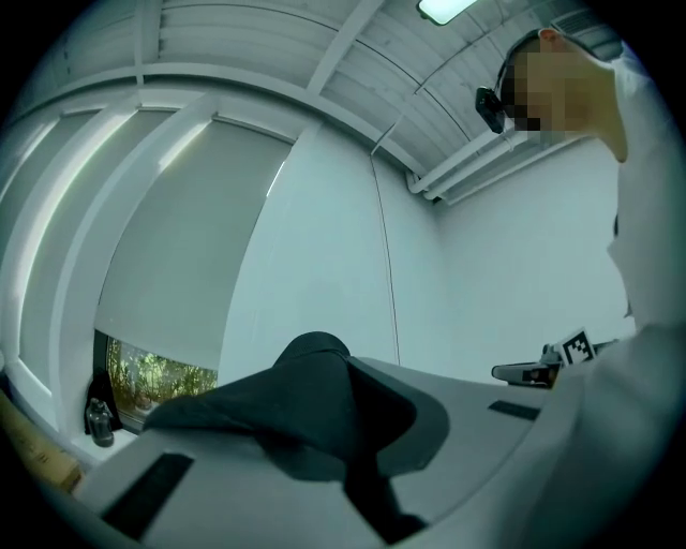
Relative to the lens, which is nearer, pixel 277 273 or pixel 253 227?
pixel 277 273

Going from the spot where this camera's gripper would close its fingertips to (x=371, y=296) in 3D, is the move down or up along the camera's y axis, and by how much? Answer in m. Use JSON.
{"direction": "down", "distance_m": 0.053}

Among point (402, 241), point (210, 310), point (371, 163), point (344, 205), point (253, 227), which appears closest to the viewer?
point (210, 310)

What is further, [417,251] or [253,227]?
[417,251]

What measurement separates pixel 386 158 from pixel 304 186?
1.143 m

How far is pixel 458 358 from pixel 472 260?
32.56 inches

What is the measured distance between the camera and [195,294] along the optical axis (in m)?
0.575

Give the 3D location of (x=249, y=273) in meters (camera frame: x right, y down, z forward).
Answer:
(-0.342, -0.007, 0.555)

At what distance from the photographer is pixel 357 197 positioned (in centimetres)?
97.7

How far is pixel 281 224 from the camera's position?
0.677 m

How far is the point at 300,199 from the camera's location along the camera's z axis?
764mm

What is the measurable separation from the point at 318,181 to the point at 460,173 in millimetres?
1241

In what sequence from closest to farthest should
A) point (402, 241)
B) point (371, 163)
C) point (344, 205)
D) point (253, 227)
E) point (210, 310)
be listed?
1. point (210, 310)
2. point (253, 227)
3. point (344, 205)
4. point (402, 241)
5. point (371, 163)

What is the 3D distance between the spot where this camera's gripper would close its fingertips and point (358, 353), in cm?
66.7

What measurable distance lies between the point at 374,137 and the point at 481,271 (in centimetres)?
142.5

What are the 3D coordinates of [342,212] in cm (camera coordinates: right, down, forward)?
(0.7, -35.6, 87.8)

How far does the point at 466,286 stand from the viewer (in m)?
1.154

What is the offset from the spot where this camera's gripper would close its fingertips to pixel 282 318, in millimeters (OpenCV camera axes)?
(-233, 112, 478)

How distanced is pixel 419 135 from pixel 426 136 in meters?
0.063

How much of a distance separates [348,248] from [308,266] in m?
0.251

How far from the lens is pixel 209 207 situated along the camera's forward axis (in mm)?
684

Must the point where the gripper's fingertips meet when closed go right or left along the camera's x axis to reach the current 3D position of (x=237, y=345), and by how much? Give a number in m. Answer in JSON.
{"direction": "left", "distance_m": 0.361}

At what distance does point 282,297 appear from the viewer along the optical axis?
610 mm

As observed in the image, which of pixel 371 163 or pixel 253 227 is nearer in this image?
pixel 253 227

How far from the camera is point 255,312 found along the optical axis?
0.538m

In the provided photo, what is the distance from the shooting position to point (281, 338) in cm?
56.6

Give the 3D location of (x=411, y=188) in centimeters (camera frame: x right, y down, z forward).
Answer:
(66.0, -83.1, 135.3)
